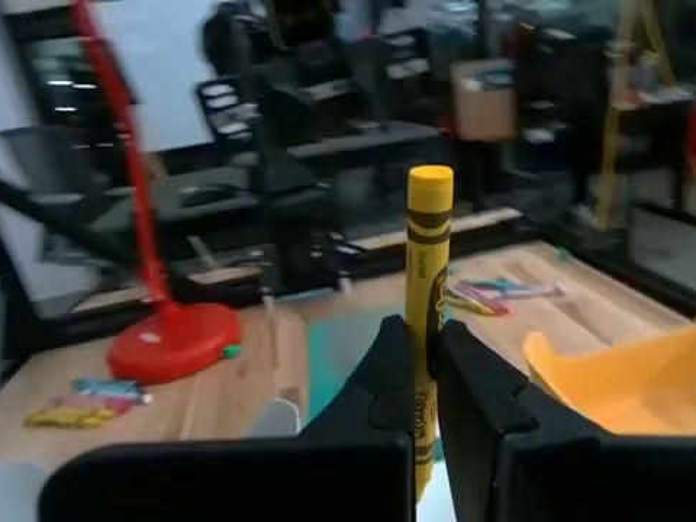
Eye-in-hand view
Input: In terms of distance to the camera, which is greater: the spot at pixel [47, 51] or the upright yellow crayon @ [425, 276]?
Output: The spot at pixel [47, 51]
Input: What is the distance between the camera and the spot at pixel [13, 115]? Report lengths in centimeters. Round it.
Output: About 293 cm
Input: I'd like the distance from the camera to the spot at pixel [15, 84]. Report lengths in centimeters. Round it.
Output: About 292 cm
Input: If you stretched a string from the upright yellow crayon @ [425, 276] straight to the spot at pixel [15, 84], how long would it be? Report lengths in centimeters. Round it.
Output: About 360 cm
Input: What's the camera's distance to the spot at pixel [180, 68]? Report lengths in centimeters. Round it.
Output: About 297 cm
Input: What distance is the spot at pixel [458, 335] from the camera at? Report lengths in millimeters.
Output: About 94 mm
